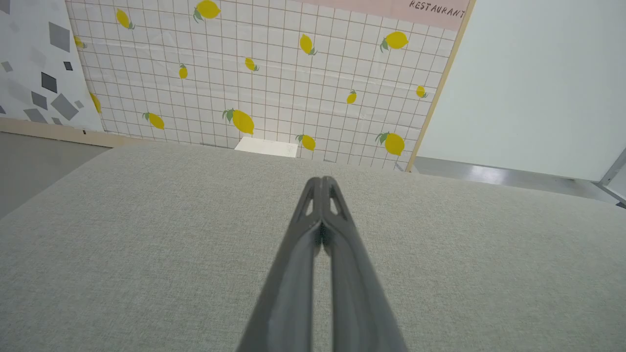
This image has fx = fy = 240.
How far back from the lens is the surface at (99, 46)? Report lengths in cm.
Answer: 76.6 cm
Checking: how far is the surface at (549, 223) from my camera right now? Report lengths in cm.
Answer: 34.6 cm
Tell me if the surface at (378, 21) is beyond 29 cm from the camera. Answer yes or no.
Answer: yes
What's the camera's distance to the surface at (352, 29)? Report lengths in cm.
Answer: 72.6 cm
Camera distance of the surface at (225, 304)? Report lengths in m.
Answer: 0.194 m
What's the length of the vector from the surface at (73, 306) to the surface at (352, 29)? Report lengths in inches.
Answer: 32.5 in
